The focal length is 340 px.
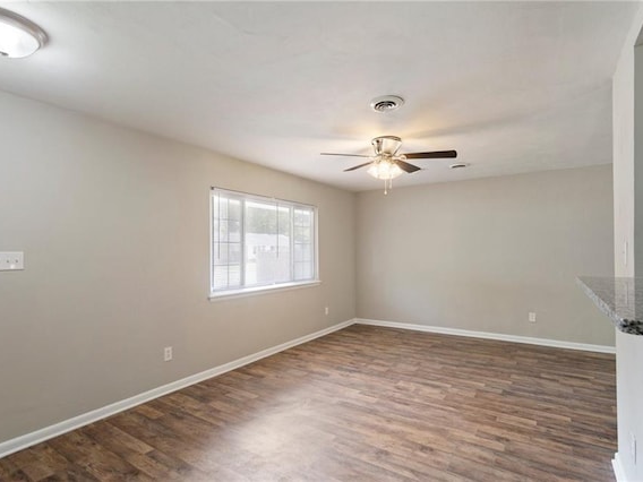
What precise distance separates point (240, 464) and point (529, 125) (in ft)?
11.1

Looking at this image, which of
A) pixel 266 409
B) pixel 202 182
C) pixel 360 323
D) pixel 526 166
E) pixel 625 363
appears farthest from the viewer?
pixel 360 323

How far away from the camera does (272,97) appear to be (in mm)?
2364

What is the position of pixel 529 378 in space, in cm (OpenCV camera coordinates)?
(212, 140, 349)

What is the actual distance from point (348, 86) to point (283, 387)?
2.70 m

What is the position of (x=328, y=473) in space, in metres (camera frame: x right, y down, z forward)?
(0.04, 1.38, 2.02)

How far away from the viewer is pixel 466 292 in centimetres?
521

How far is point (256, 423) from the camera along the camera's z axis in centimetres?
261

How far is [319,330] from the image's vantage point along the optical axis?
5297 millimetres

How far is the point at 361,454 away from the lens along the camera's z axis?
87.2 inches

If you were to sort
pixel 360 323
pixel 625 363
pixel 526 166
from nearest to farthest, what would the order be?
1. pixel 625 363
2. pixel 526 166
3. pixel 360 323

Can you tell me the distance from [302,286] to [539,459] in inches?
131

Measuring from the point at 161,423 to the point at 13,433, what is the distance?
90 cm

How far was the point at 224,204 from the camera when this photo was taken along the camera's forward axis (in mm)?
3867

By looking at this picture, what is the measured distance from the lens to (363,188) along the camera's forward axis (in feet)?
19.2

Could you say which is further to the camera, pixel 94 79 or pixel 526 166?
pixel 526 166

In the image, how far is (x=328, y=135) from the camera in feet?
10.2

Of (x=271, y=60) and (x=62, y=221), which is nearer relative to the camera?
(x=271, y=60)

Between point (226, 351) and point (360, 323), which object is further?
point (360, 323)

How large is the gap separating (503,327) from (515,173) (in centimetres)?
221

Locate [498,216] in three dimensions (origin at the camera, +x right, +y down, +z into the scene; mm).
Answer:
(2576, -354, 4982)

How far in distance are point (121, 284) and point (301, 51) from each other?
7.66 feet

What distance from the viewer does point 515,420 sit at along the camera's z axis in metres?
2.64
